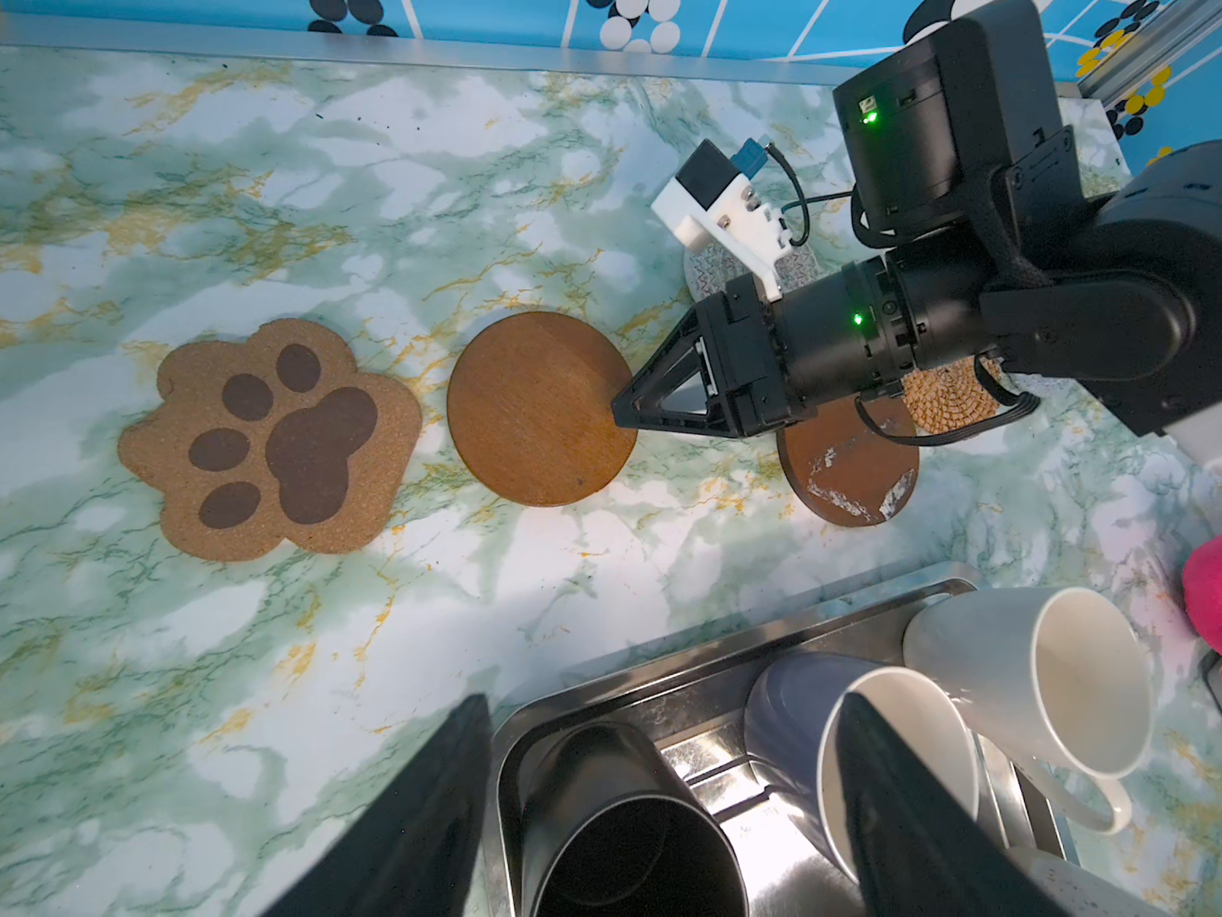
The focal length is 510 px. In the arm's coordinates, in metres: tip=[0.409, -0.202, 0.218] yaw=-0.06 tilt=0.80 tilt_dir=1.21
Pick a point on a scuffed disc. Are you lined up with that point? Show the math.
Scuffed disc: pixel (848, 468)
Where the gripper would land if it went straight down: (544, 635)
Gap right in the picture ≈ 0.196 m
Gap up in the picture ≈ 0.095 m
Picture right, in the arm's axes = (cos(yaw), sin(yaw)) = (cos(-0.06), sin(-0.06)) = (0.998, -0.060)
Picture up, in the arm's axes = (-sin(yaw), cos(yaw)) = (0.060, 0.998)
Move = gap right * picture right + gap up * picture up = 0.196 * (0.998, -0.060) + 0.095 * (0.060, 0.998) = (0.201, 0.083) m
New position = tip + move = (0.409, -0.202) + (0.201, 0.083) = (0.610, -0.119) m
Length of the move = sqrt(0.201^2 + 0.083^2) = 0.217 m
Lined up (within 0.02 m)? 0.217 >= 0.02, so no
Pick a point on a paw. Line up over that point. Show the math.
Paw: pixel (269, 436)
Where the gripper would land if it went straight down: (544, 635)
Gap right in the picture ≈ -0.143 m
Gap up in the picture ≈ 0.092 m
Picture right, in the arm's axes = (cos(yaw), sin(yaw)) = (cos(-0.06), sin(-0.06)) = (0.998, -0.060)
Picture up, in the arm's axes = (-sin(yaw), cos(yaw)) = (0.060, 0.998)
Move = gap right * picture right + gap up * picture up = -0.143 * (0.998, -0.060) + 0.092 * (0.060, 0.998) = (-0.137, 0.100) m
New position = tip + move = (0.409, -0.202) + (-0.137, 0.100) = (0.272, -0.102) m
Length of the move = sqrt((-0.137)^2 + 0.100^2) = 0.170 m
Lined up before moving (within 0.02 m)? 0.170 >= 0.02, so no
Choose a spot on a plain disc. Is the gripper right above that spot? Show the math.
Plain disc: pixel (539, 409)
Where the gripper would land if it went straight down: (544, 635)
Gap right in the picture ≈ -0.011 m
Gap up in the picture ≈ 0.116 m
Picture right, in the arm's axes = (cos(yaw), sin(yaw)) = (cos(-0.06), sin(-0.06)) = (0.998, -0.060)
Picture up, in the arm's axes = (-sin(yaw), cos(yaw)) = (0.060, 0.998)
Move = gap right * picture right + gap up * picture up = -0.011 * (0.998, -0.060) + 0.116 * (0.060, 0.998) = (-0.004, 0.116) m
New position = tip + move = (0.409, -0.202) + (-0.004, 0.116) = (0.405, -0.086) m
Length of the move = sqrt((-0.004)^2 + 0.116^2) = 0.116 m
Lined up (within 0.02 m)? 0.116 >= 0.02, so no
